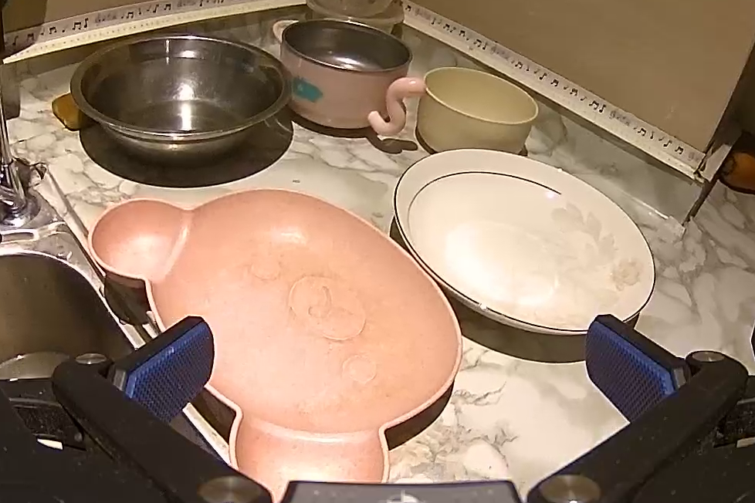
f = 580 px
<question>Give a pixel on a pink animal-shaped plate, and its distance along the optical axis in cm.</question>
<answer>[292, 309], 35.4cm</answer>
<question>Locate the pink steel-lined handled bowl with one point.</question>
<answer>[346, 71]</answer>
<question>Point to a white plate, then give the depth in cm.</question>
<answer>[523, 240], 45.4cm</answer>
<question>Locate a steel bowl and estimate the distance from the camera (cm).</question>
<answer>[178, 94], 53.1cm</answer>
